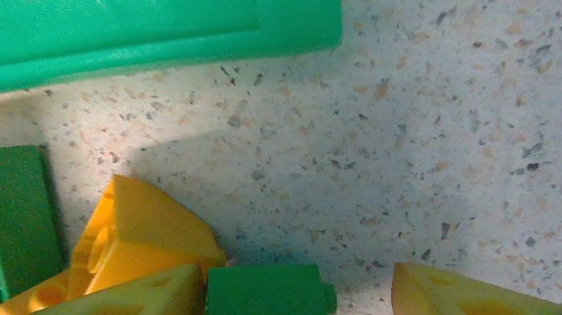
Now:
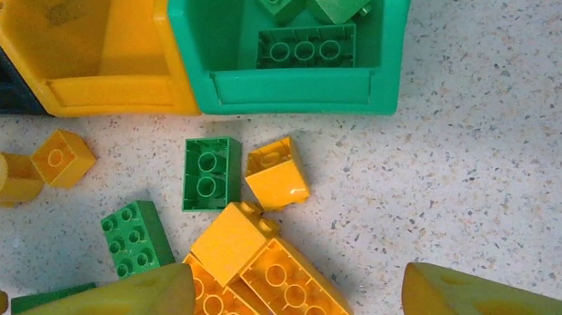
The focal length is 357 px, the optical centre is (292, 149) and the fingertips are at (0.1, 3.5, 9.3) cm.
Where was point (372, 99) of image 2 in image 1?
[266, 15]
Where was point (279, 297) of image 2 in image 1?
out of view
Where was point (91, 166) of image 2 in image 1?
out of view
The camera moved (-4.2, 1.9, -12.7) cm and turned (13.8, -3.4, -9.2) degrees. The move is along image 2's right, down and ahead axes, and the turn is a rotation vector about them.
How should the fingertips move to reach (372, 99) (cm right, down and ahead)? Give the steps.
Same point in image 1: (266, 15)
Lens distortion: small
With the camera's turn undone = (266, 15) rotated by (-13.8, 3.4, 9.2) degrees = (302, 106)
Disparity in x = 302 - 372 = -70 px
Pixels from centre = 302 - 292 = 10 px
Depth = (focal length × move right - pixels from centre × move ahead) / disparity = (357 × (-4.2) - 10 × (-12.7)) / (-70) = (-1499.4 - (-127)) / (-70) = -1372.4 / (-70) = 19.6 cm
Right of the camera = (x - centre x) × depth / focal length = (372 - 292) × 19.6 / 357 = 4.4 cm
Down from the camera = (y - centre y) × depth / focal length = (99 - 149) × 19.6 / 357 = -2.7 cm
From the fingertips = (right, down, depth) - fingertips = (4.4, -2.7, 19.6) - (0.1, 3.5, 9.3) = (4.3, -6.2, 10.3) cm
Would closing now pinch that exact spot? no
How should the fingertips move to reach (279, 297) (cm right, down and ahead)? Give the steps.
Same point in image 1: out of view, so can't triangulate
Depth ≈ 20.8 cm
Right of the camera = (x - centre x) × depth / focal length = (279 - 292) × 20.8 / 357 = -0.8 cm
Down from the camera = (y - centre y) × depth / focal length = (297 - 149) × 20.8 / 357 = 8.6 cm
From the fingertips = (right, down, depth) - fingertips = (-0.8, 8.6, 20.8) - (0.1, 3.5, 9.3) = (-0.9, 5.1, 11.5) cm
Would closing now pinch that exact spot? no
